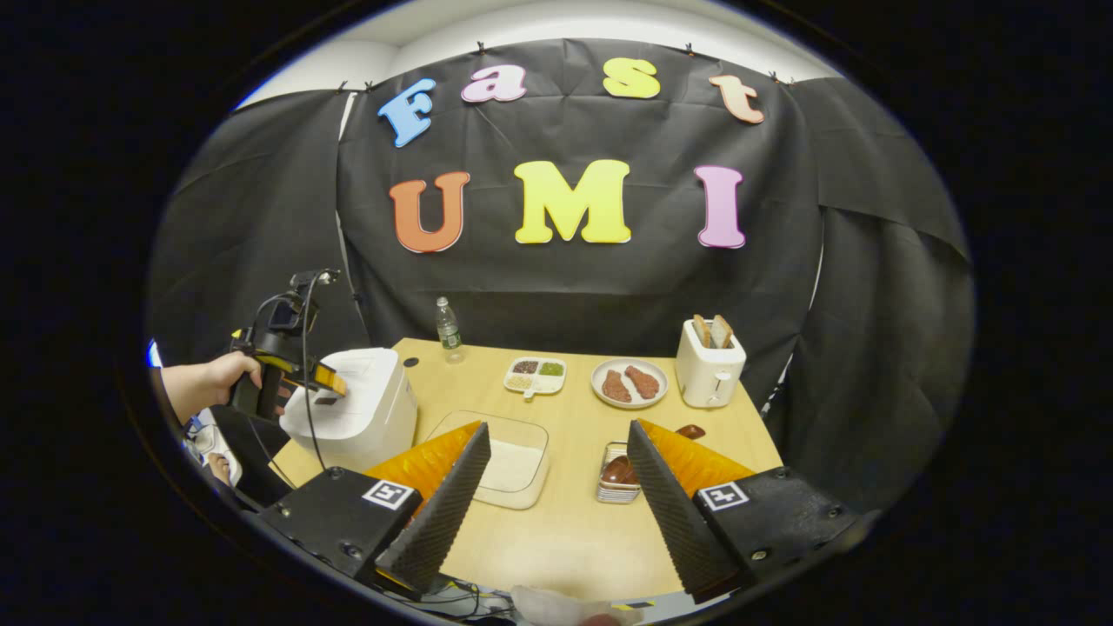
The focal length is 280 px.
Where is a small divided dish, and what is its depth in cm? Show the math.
Position in the image: (535, 372)
Edges: (504, 378), (565, 378)
Span in the image = 565 - 504 = 61 px
True span ≈ 16.5 cm
Depth = focal length · true span / span in the image = 280 · 16.5 / 61 = 75.7 cm
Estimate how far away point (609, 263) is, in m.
0.854
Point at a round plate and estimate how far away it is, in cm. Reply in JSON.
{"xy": [616, 363], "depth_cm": 78.0}
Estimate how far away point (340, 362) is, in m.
0.481
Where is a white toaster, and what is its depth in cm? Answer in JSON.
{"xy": [709, 366], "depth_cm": 53.5}
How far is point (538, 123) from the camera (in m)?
0.705
